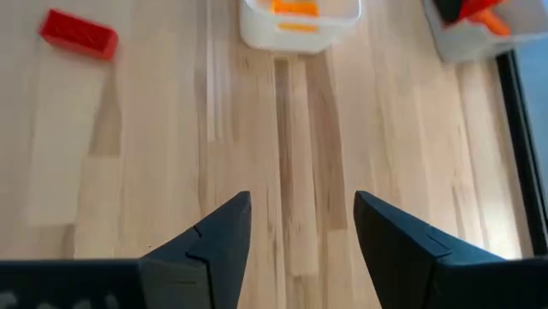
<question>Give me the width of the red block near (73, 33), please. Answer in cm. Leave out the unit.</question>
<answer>3.5</answer>
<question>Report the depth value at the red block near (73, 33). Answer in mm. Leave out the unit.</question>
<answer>291</answer>
